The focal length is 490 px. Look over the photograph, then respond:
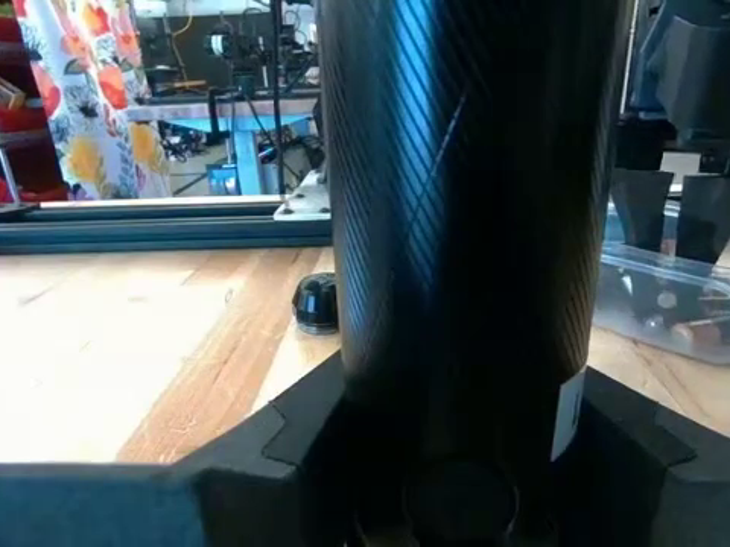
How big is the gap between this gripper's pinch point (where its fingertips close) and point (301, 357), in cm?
14.8

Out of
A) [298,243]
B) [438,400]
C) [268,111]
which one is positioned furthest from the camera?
[268,111]

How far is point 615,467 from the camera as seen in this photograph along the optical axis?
0.07m

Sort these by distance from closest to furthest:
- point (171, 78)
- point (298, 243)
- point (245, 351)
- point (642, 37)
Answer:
point (642, 37), point (245, 351), point (298, 243), point (171, 78)

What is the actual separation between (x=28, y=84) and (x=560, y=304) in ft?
9.89

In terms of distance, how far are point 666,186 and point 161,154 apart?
11.439 ft

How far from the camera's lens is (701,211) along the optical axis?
212 mm

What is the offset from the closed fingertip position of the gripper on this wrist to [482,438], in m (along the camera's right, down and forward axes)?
(-0.002, 0.001, -0.046)

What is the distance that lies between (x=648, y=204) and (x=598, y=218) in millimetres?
193

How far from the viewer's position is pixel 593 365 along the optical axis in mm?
222

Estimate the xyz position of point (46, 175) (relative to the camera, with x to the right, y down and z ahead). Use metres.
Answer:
(-1.611, -0.497, 2.600)

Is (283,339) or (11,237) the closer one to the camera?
(283,339)

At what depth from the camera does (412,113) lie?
0.05m

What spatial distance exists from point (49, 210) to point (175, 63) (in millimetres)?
3222

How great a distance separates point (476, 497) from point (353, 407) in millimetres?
21

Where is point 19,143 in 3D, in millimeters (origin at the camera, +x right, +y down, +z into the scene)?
(-1646, -620, 2454)

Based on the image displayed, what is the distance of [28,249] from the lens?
1.395 feet

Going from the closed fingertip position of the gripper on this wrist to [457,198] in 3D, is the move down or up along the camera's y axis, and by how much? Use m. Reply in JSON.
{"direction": "up", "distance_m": 0.028}

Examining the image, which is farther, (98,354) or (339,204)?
(98,354)

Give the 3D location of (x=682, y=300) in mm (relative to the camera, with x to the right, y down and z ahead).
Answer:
(143, 12, 212)

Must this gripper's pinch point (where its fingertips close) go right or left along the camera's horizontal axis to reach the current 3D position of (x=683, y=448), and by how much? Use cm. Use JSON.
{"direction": "right", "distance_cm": 2.2}

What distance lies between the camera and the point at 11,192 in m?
2.48

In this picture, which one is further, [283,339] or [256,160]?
[256,160]

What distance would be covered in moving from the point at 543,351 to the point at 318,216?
345 millimetres

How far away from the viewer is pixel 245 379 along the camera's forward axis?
23.3 cm

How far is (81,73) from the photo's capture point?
2564 mm

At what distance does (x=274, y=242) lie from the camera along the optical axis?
402 millimetres
